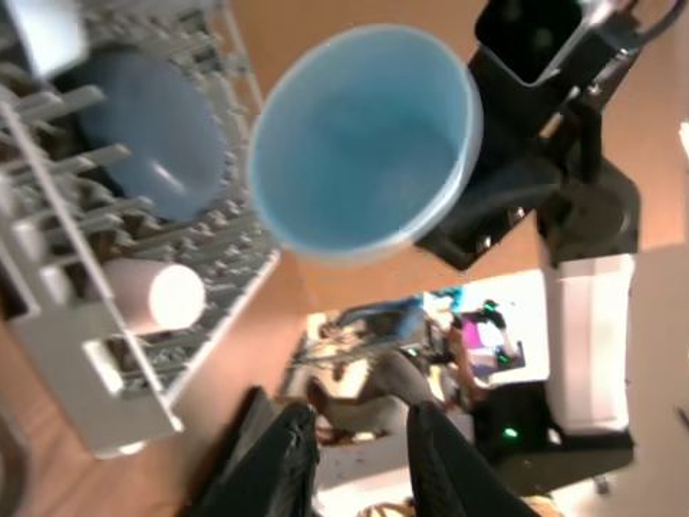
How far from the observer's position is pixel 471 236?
0.221m

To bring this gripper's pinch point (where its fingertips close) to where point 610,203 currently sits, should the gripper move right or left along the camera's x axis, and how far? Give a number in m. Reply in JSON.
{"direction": "right", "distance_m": 0.166}

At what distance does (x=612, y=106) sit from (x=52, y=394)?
0.932 m

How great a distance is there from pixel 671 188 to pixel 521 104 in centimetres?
81.6

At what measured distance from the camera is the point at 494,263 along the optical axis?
0.937 meters

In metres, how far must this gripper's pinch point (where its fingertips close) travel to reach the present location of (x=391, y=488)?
0.423

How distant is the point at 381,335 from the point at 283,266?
2.554 meters

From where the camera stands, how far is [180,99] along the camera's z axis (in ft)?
1.724

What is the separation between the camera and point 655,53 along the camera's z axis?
2.553ft

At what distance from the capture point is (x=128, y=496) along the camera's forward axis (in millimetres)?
478

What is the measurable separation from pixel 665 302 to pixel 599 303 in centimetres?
399.6

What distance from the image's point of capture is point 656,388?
3.836 metres

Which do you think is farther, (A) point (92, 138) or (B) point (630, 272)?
(A) point (92, 138)

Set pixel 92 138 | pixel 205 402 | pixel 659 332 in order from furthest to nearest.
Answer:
1. pixel 659 332
2. pixel 205 402
3. pixel 92 138

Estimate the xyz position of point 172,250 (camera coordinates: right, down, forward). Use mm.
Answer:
(-217, -10, 598)

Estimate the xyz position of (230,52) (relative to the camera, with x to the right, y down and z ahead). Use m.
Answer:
(-0.183, -0.331, 0.752)

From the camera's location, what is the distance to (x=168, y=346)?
0.528m

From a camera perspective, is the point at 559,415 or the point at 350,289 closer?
the point at 559,415

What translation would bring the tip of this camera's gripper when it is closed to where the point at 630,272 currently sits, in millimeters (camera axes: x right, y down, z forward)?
(200, -24, 226)

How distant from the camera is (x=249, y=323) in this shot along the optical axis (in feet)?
2.589

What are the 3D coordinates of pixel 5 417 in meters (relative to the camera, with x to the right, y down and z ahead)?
(-0.264, 0.123, 0.365)

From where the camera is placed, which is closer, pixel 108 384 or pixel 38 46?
pixel 38 46

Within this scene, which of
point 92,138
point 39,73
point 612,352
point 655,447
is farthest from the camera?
point 655,447

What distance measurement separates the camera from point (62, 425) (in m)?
0.425

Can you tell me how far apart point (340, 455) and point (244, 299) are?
0.810ft

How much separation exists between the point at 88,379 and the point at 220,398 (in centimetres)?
27.4

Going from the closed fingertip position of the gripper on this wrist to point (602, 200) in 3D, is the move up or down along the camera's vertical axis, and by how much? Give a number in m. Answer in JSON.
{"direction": "up", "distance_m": 0.070}
